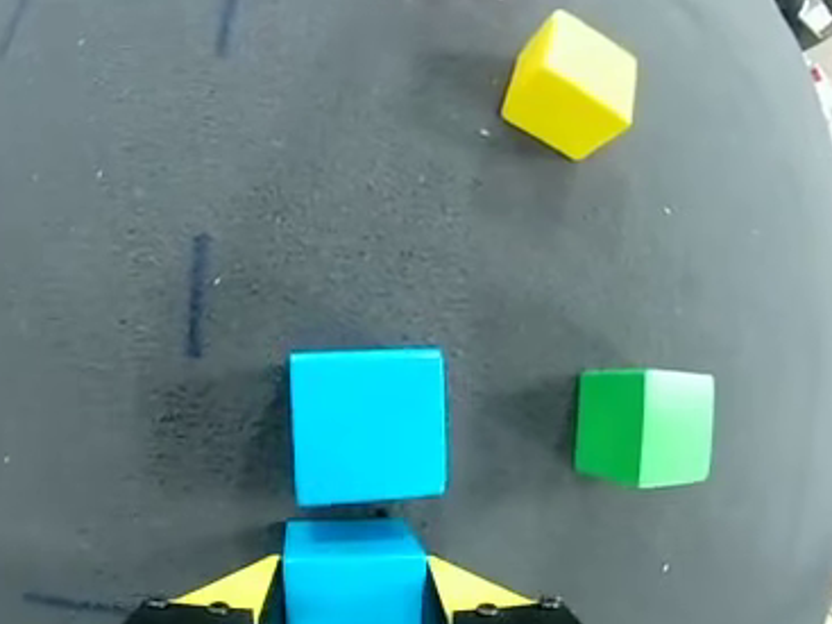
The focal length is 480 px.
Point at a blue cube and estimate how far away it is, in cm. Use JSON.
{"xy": [368, 407], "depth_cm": 9.2}
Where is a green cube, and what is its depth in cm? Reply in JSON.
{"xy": [644, 418], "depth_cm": 10.1}
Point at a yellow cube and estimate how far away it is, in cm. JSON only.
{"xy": [570, 89], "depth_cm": 10.1}
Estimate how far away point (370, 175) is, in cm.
12.1
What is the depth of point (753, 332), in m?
0.146
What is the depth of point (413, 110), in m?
0.123
